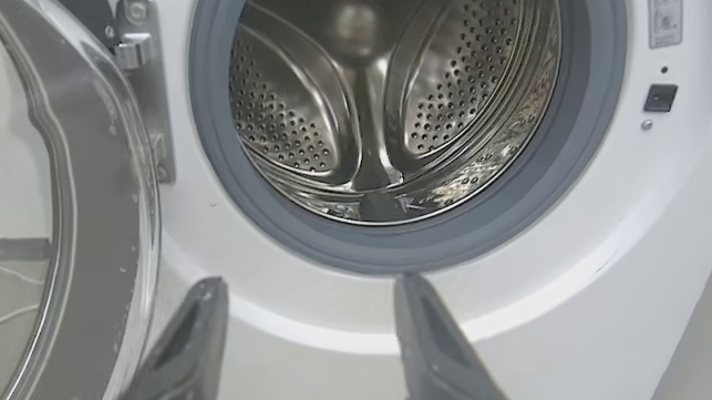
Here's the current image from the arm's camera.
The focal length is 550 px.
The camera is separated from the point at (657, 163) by 48.6 centimetres.
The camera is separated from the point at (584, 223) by 50.6 centimetres.
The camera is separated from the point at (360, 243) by 50.4 centimetres.
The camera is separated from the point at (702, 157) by 46.7 centimetres.
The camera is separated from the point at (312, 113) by 81.6 centimetres.
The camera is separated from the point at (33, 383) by 29.8 centimetres.
